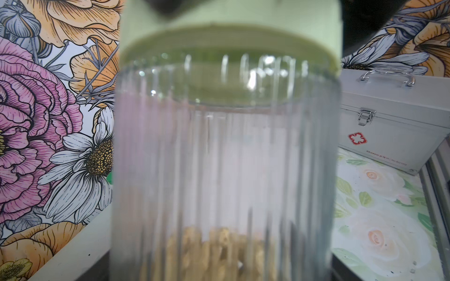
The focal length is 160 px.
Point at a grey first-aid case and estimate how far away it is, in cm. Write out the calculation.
Position in the image: (389, 116)
Edges: (389, 165), (397, 77)
Apparent span = sqrt((397 - 389)^2 + (165 - 77)^2) = 88 px
Real span: about 21.0 cm
Distance from the camera = focal length * real span / apparent span = 160 * 21.0 / 88 = 38.2 cm
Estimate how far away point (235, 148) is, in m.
0.071
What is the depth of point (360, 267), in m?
0.278
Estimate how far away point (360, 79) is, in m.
0.429
